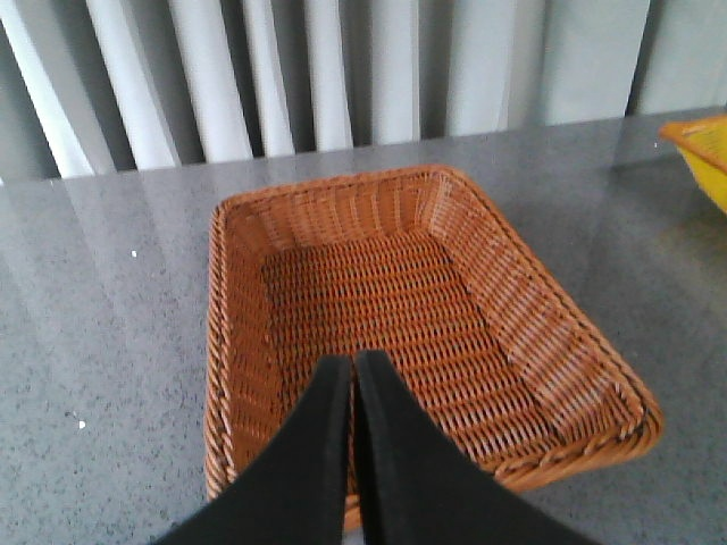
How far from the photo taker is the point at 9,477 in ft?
1.14

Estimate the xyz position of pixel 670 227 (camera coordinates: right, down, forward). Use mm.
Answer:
(291, -21, 535)

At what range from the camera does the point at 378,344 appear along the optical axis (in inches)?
16.21

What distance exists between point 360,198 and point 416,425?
0.44 m

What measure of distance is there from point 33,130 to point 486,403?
0.59 m

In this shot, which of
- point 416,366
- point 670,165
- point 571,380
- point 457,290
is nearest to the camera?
point 571,380

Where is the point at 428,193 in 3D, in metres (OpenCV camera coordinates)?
(0.060, -0.052, 0.521)

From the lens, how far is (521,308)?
15.61 inches

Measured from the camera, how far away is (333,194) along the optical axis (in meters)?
0.51

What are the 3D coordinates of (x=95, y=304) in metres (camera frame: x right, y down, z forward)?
(-0.227, 0.047, 0.477)

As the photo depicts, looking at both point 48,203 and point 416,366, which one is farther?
point 48,203

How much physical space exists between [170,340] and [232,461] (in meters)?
0.18

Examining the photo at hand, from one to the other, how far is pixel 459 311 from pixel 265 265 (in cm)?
17.4

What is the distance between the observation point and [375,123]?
702mm

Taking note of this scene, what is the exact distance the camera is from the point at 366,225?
51.9cm

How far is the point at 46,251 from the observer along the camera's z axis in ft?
1.78

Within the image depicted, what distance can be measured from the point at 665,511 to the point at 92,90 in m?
0.66

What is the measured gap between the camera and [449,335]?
41.7 centimetres

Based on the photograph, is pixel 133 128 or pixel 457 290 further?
pixel 133 128

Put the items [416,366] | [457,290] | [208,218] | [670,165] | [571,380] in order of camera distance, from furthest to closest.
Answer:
1. [670,165]
2. [208,218]
3. [457,290]
4. [416,366]
5. [571,380]

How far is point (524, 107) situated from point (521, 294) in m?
0.39

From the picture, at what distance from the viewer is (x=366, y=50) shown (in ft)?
2.14

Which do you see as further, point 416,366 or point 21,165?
point 21,165
